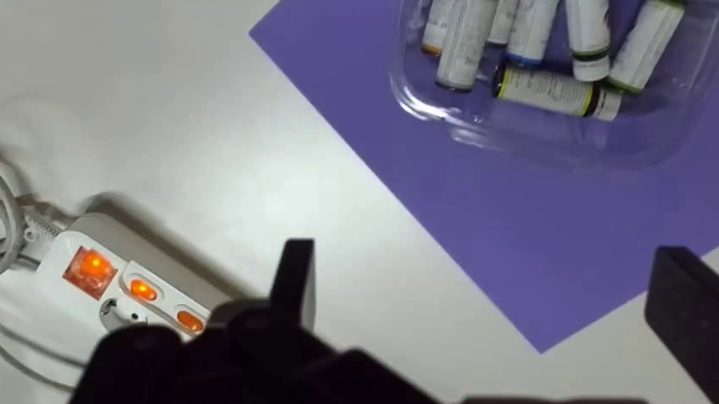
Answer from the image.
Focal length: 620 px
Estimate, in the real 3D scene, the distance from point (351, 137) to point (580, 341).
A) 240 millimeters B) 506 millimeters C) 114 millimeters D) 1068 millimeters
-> A)
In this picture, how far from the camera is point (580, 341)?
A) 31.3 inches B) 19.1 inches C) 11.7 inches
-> B)
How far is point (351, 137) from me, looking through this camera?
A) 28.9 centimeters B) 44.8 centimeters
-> B)
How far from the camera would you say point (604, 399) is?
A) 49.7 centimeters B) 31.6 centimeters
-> A)
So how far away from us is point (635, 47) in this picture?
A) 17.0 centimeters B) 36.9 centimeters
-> B)
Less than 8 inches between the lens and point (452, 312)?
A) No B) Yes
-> A)
